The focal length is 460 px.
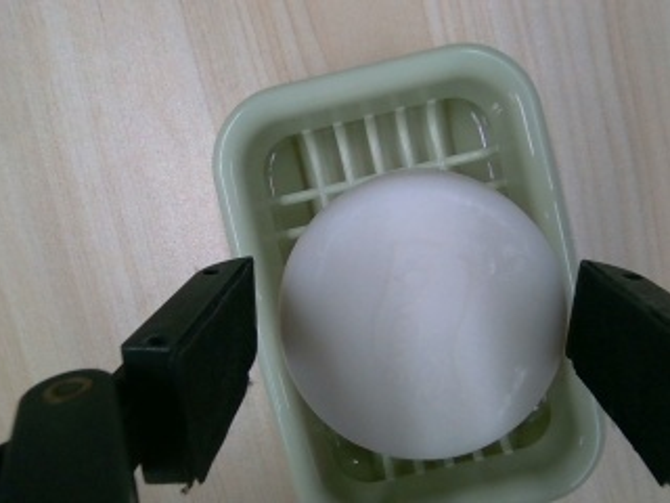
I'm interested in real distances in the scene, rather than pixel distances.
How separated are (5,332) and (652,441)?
18.4 centimetres

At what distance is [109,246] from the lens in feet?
0.51

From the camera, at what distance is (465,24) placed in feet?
0.47

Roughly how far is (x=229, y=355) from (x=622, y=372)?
0.226ft

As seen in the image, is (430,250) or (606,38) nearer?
(430,250)

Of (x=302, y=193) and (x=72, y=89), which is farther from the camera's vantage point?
(x=72, y=89)

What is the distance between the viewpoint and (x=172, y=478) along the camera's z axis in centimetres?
7.0

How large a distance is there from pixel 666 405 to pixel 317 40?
133 mm

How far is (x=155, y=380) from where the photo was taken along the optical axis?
0.07 m

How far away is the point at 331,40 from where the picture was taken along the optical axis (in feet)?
0.48

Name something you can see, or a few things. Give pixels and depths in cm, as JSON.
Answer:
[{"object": "white ball", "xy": [423, 315], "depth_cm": 9.4}]

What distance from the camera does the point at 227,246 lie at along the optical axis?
0.499ft

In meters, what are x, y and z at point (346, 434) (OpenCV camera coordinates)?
(0.003, 0.041, 0.101)

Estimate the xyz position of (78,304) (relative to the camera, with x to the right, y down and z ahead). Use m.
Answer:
(-0.085, 0.018, 0.157)

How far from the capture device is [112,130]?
0.498 feet

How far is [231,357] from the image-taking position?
83 millimetres

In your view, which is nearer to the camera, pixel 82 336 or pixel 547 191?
pixel 547 191

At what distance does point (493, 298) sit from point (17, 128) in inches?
6.15
